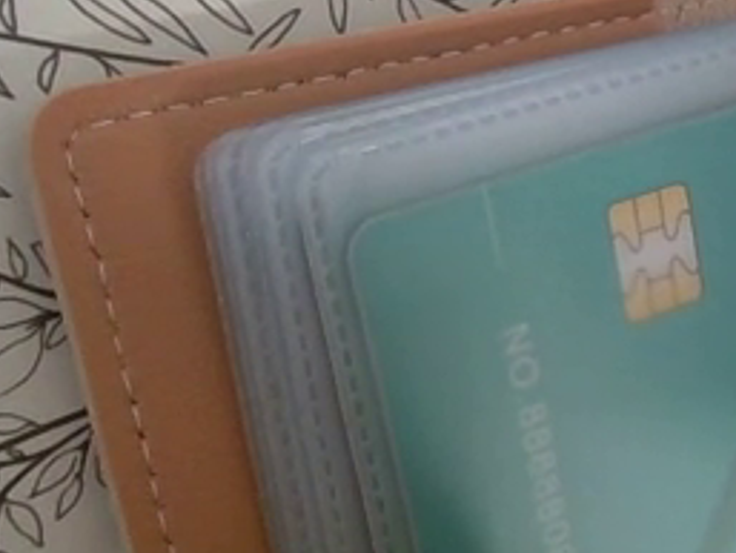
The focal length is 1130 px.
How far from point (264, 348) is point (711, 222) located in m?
0.042

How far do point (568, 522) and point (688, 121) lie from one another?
0.037 m

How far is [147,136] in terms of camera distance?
0.090 meters

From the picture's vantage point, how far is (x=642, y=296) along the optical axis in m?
0.098

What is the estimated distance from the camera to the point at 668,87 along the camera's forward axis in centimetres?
10.1

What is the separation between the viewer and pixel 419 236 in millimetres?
89

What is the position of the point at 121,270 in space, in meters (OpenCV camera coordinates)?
(-0.019, 0.000, 0.090)

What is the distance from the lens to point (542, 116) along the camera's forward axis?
0.095 m

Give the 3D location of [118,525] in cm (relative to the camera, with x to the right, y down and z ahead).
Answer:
(-2.0, 2.1, 9.6)

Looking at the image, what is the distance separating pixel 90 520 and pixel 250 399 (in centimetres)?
1.7

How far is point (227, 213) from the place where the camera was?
3.52 inches

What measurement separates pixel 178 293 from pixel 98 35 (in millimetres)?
22

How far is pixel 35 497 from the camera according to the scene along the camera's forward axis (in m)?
0.093

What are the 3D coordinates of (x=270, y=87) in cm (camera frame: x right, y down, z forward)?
(-0.8, -1.6, 9.6)

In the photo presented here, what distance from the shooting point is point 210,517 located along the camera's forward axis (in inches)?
3.72

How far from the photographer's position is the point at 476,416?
93mm
